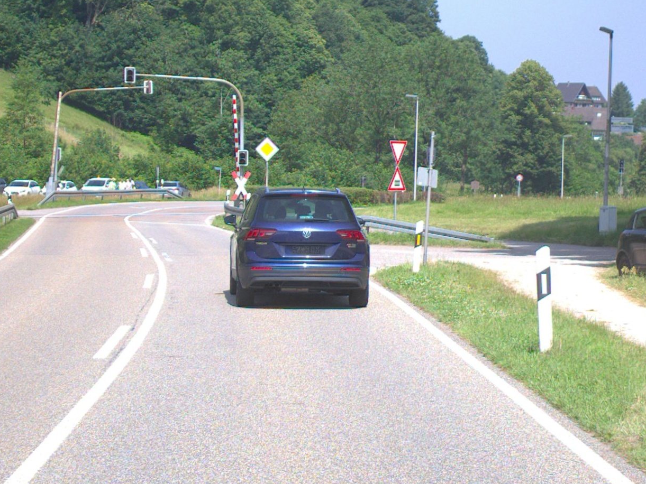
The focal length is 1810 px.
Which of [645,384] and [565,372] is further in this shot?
[565,372]

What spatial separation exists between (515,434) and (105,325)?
33.8 feet

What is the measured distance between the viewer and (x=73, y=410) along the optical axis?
13.2m

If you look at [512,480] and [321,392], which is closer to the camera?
[512,480]

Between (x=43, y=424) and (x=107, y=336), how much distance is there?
297 inches

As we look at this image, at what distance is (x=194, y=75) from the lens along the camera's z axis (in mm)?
74790

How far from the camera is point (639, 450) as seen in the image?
11.1 m

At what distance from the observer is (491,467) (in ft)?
35.1

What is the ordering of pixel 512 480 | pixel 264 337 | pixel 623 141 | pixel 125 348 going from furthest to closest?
pixel 623 141 > pixel 264 337 > pixel 125 348 > pixel 512 480

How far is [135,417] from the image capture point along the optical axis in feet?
42.1

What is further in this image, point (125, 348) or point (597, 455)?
point (125, 348)

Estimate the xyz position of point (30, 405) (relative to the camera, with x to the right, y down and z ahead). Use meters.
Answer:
(-2.19, 1.22, 13.57)

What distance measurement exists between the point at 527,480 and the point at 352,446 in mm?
1624

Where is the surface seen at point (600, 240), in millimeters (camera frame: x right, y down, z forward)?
(8079, -41, 52840)

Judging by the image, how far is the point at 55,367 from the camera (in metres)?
16.6

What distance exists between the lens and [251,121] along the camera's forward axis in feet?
248

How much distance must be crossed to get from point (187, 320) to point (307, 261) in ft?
6.18

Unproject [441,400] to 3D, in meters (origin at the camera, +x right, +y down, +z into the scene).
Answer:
(0.93, 1.24, 14.22)

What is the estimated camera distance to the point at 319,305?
25.2 metres

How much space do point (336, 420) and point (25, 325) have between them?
9.66 meters

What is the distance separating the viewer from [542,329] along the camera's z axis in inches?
777

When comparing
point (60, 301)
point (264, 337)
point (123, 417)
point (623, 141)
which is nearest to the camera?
point (123, 417)

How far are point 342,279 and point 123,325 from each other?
3.19m
